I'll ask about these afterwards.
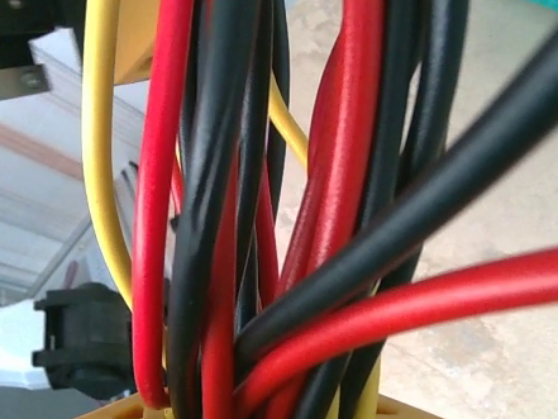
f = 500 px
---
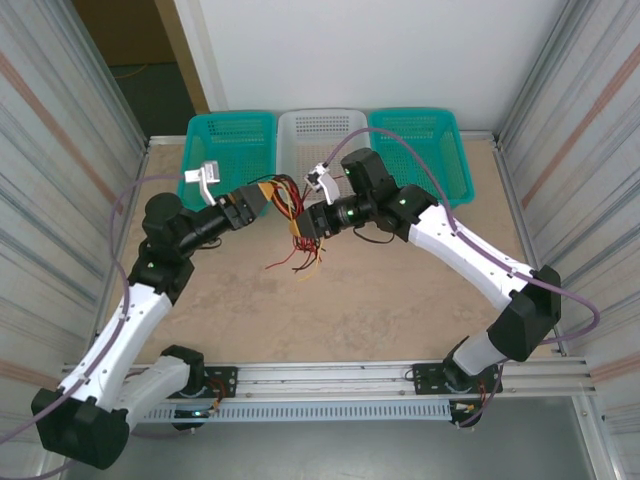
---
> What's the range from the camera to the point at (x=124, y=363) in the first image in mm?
394 mm
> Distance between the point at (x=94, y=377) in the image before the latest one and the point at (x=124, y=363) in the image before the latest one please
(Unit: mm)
26 mm
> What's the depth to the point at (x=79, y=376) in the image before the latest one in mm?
382 mm
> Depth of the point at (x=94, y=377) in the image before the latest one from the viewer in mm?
387 mm
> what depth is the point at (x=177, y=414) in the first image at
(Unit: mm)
67 mm
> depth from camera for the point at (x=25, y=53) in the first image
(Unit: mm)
155 mm
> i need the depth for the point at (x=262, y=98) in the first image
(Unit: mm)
65 mm
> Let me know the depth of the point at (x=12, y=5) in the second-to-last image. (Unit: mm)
146 mm
